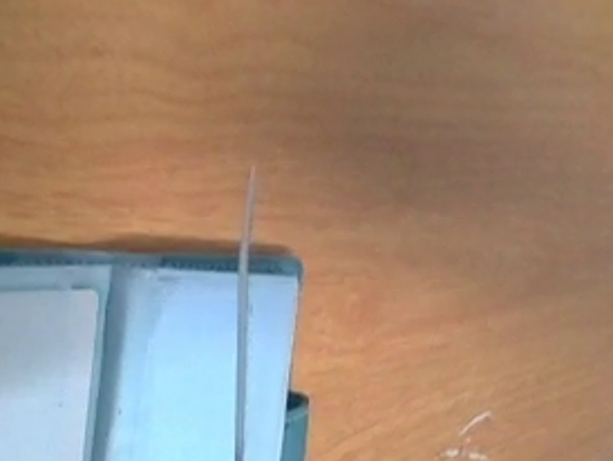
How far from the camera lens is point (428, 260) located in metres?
0.34

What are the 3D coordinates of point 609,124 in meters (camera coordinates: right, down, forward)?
(0.154, -0.054, 0.464)

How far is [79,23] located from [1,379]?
8.0 cm

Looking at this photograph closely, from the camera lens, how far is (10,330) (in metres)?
0.18

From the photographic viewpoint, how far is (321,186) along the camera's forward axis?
27.4 centimetres

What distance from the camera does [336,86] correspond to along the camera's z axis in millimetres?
273

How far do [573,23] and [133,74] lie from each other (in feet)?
0.87

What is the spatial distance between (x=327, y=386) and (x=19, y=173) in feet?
0.47

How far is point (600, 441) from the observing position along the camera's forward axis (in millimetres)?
524

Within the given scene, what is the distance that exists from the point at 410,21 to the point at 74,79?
14.3cm

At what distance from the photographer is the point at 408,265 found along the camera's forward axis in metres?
0.32

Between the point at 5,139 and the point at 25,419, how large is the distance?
0.06 m

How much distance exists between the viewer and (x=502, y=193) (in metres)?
0.38

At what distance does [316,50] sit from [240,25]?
1.37 inches

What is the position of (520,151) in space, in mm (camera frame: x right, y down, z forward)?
(90, -34, 384)

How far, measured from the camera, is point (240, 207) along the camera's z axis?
9.65 inches

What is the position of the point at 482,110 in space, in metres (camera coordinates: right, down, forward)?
(0.068, -0.047, 0.351)

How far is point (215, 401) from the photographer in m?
0.22
